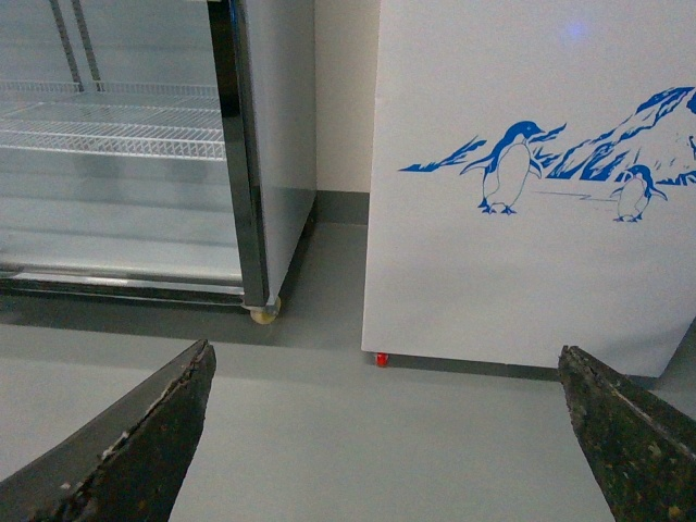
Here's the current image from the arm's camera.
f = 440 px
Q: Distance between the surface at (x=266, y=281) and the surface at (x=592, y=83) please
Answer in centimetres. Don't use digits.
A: fifty-two centimetres
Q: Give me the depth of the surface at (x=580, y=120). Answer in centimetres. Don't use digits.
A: fifty-one centimetres
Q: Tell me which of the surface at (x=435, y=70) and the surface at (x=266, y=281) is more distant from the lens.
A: the surface at (x=266, y=281)
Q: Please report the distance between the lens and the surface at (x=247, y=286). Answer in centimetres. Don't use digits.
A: seventy-two centimetres
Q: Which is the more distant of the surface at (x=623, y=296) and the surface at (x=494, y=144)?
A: the surface at (x=623, y=296)
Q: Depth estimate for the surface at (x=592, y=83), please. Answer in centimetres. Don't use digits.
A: forty-nine centimetres
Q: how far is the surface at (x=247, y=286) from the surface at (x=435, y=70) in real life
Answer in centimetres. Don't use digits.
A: forty-three centimetres
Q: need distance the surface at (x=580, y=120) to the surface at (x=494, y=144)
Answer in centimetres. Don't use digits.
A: ten centimetres
